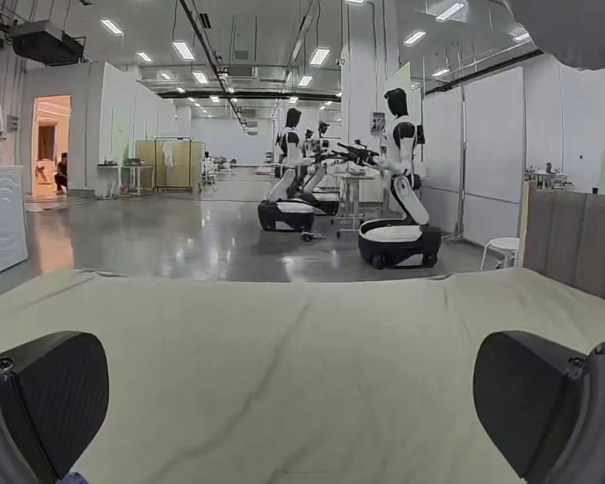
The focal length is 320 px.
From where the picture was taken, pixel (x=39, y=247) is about 274 centimeters away.
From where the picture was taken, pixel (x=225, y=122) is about 727 centimeters away.
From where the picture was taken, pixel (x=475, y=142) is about 306 centimeters away.
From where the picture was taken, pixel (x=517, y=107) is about 235 centimeters away.
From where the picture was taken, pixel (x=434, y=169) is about 396 centimeters away.
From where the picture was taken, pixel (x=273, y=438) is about 49 centimeters away.
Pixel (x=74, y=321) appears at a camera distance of 75 centimeters.
